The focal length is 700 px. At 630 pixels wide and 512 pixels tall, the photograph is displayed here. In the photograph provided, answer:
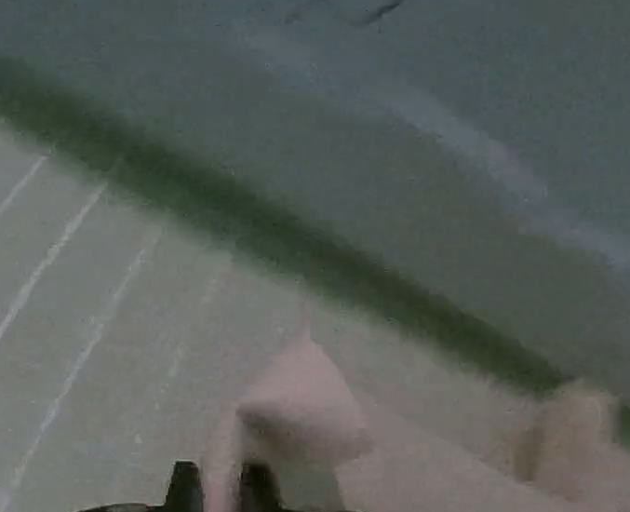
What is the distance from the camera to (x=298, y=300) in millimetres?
341

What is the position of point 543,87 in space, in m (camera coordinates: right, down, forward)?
(0.085, -0.062, 0.239)

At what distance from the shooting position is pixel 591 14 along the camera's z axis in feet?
0.695

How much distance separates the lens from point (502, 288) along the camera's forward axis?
0.326 m

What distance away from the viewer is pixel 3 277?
28.7cm

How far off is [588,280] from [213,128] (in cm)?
18.6

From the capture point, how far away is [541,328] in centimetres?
33.9

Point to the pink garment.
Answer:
[295, 429]

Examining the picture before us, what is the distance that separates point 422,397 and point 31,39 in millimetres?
260

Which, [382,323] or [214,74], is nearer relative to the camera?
[214,74]

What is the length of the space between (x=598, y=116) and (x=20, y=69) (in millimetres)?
279

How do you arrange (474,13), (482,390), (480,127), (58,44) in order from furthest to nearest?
(482,390)
(58,44)
(480,127)
(474,13)

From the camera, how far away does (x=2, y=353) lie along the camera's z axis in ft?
0.860

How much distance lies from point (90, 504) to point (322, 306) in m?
0.155

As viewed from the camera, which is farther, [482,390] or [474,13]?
[482,390]

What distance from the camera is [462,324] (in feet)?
1.214

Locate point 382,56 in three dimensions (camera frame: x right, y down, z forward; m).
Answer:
(0.026, -0.074, 0.247)

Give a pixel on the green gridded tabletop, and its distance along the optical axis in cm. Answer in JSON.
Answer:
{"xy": [71, 290], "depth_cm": 29.6}

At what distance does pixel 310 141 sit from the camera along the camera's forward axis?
0.294m
